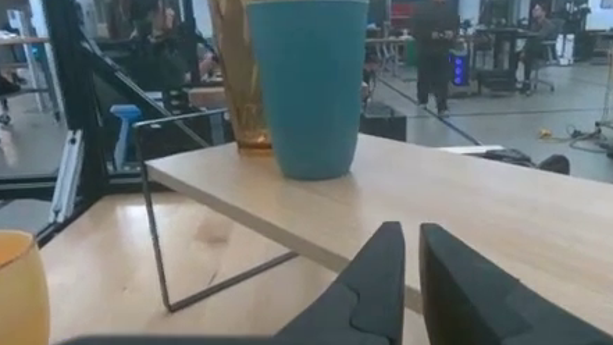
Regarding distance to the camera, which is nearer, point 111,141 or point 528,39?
point 111,141

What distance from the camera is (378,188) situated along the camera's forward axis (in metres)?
0.31

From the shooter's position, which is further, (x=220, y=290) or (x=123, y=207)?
(x=123, y=207)

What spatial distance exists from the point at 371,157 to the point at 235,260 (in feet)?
0.70

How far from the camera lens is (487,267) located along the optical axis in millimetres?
74

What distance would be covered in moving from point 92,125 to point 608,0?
14.879ft

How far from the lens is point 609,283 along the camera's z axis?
0.18m

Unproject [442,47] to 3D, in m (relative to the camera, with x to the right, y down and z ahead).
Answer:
(1.230, -1.122, 3.884)

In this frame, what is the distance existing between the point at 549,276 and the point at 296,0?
0.710 ft

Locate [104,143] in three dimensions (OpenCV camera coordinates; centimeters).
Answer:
(-28.4, -4.1, 67.3)

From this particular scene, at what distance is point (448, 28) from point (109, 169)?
3.78 m

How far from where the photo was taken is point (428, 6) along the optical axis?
3827 mm

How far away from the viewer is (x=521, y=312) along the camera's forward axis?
0.06m

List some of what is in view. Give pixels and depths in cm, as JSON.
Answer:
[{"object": "table", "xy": [527, 219], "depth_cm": 25.0}]

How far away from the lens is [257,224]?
0.27 metres

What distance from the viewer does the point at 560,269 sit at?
0.20 m

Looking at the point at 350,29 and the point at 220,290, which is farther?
the point at 220,290

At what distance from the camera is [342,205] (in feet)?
0.92
